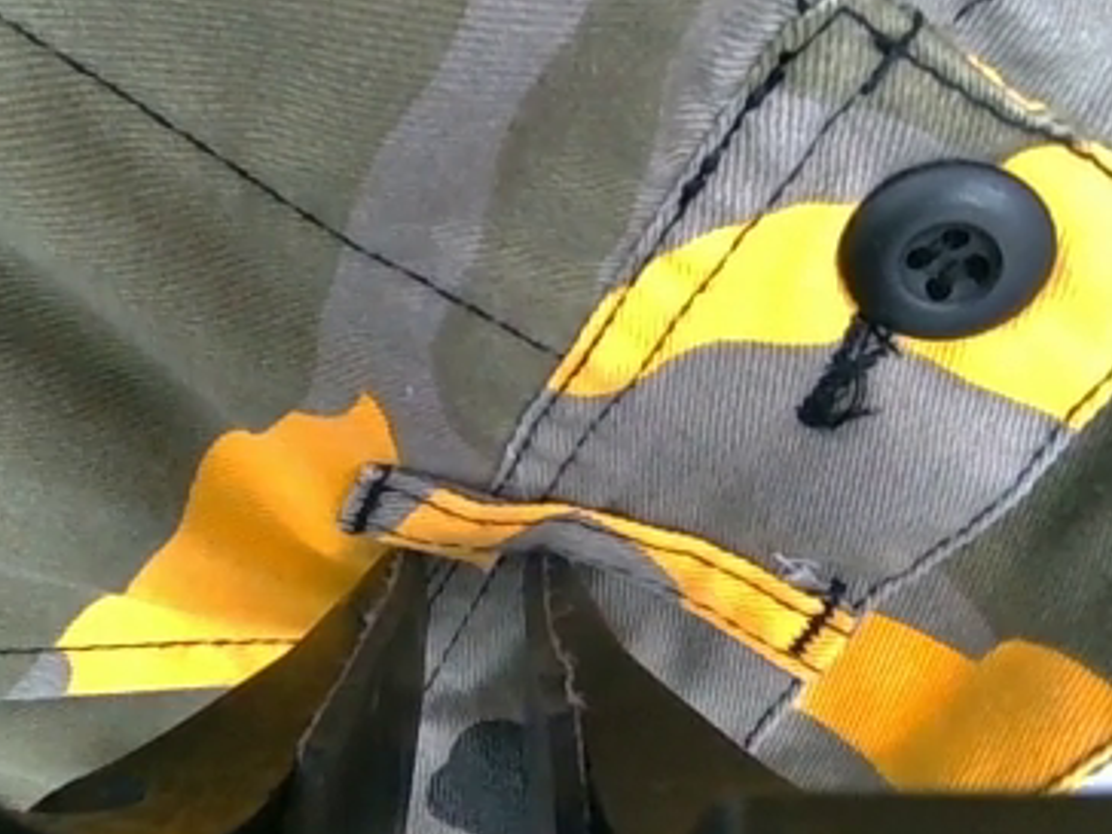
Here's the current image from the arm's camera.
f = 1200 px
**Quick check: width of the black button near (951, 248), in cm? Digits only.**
1.9

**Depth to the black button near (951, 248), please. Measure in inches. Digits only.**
4.2

